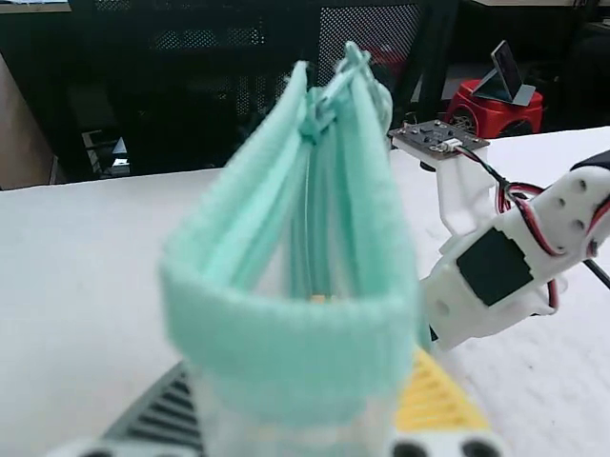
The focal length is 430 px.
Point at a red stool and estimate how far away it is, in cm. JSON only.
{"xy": [492, 116], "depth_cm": 146.7}
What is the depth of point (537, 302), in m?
0.206
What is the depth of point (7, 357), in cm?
29.8
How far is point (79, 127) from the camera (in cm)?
156.4
